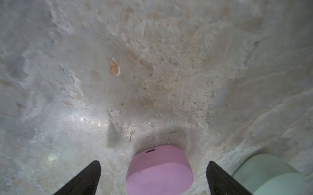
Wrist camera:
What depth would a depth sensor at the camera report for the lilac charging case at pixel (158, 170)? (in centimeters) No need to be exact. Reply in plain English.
The camera's distance to the lilac charging case at pixel (158, 170) comes out to 9 cm.
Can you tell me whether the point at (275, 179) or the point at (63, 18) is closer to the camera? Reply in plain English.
Of the point at (275, 179) and the point at (63, 18), the shallower in depth is the point at (63, 18).
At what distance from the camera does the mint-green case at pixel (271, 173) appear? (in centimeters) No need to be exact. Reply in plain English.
The camera sees the mint-green case at pixel (271, 173) at a depth of 9 cm.
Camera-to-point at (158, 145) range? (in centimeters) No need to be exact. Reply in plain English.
The point at (158, 145) sits 11 cm from the camera.
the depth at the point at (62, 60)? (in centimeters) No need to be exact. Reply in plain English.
Looking through the camera, the point at (62, 60) is about 8 cm away.
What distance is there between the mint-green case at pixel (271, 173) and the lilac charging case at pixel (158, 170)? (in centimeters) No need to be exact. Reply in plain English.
The 3D distance between the mint-green case at pixel (271, 173) and the lilac charging case at pixel (158, 170) comes to 10 cm.
